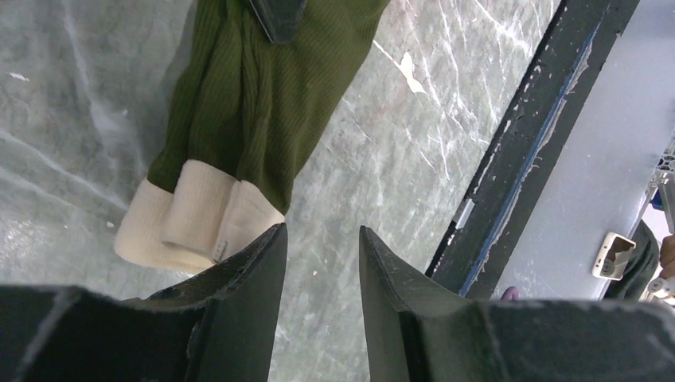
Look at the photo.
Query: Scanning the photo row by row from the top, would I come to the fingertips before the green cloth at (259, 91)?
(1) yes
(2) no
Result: 2
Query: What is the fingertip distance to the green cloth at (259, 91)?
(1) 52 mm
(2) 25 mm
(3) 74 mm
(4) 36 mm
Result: 3
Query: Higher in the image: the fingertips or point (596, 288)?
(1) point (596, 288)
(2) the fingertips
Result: 2
